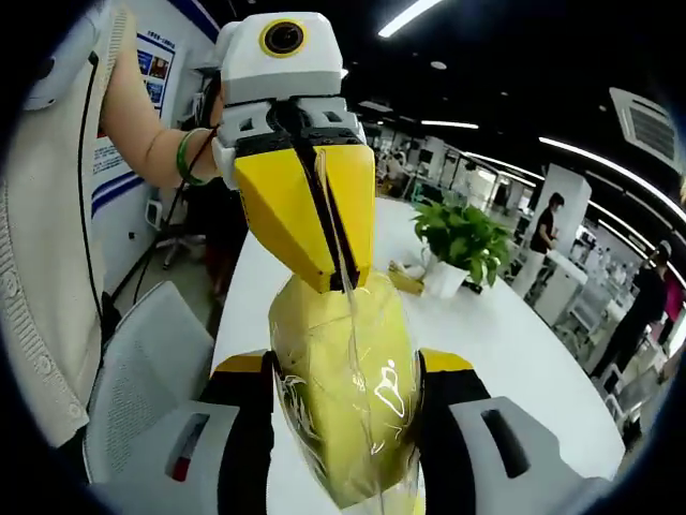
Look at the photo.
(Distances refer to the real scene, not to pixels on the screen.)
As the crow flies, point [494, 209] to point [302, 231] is 582.4 centimetres.
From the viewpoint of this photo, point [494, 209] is 450.8 centimetres away.
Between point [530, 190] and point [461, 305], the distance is 499.8 centimetres.
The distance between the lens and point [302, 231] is 6.1 centimetres.
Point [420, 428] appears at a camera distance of 6.4 centimetres.
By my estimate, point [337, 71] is 11.3 centimetres from the camera.
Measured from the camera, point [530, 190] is 363.4 centimetres away.
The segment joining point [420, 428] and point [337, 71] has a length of 19.5 centimetres.
